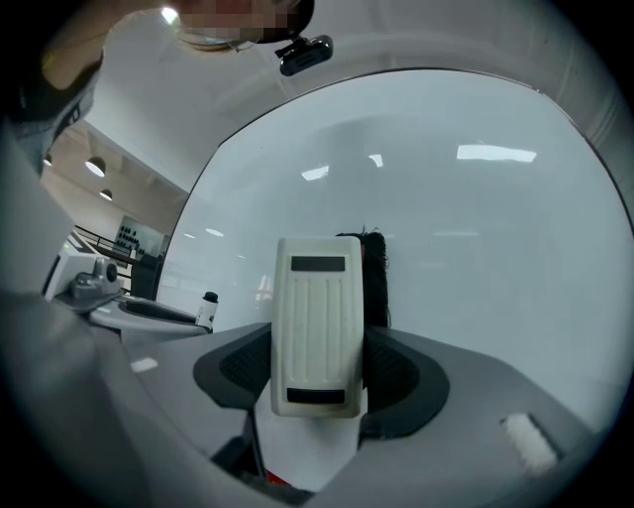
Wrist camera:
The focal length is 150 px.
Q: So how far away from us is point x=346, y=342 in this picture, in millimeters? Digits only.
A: 74
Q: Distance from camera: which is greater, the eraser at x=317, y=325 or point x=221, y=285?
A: point x=221, y=285
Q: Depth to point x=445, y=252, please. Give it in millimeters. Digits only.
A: 95
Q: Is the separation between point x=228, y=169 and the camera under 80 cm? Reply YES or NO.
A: YES
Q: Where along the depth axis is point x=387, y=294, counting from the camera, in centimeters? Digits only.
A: 10.4
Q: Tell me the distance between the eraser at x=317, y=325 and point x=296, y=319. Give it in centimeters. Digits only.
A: 1.2
